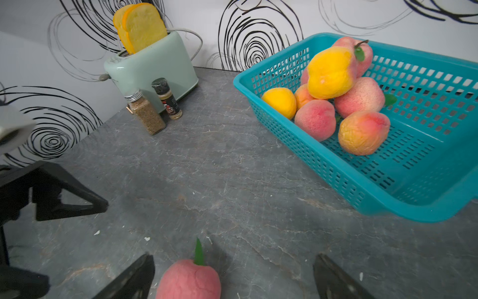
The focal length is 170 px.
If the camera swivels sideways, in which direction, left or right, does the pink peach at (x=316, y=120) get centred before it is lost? Right.
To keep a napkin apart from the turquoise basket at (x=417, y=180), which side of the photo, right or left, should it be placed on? Left.
